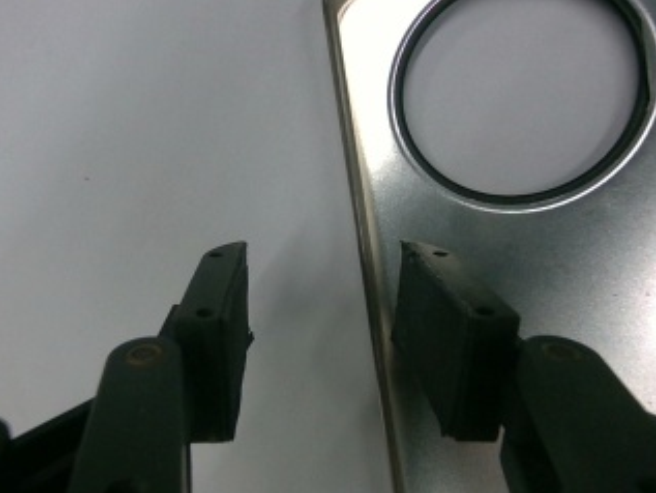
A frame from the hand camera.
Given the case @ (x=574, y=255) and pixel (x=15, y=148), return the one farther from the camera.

pixel (x=15, y=148)

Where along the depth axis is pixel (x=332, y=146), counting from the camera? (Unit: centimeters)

12.2 centimeters

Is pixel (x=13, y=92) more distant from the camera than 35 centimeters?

no

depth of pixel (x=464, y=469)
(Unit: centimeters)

11.5 centimeters

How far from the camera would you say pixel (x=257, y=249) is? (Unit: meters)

0.127 meters

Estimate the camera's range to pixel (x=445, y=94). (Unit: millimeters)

116 millimeters

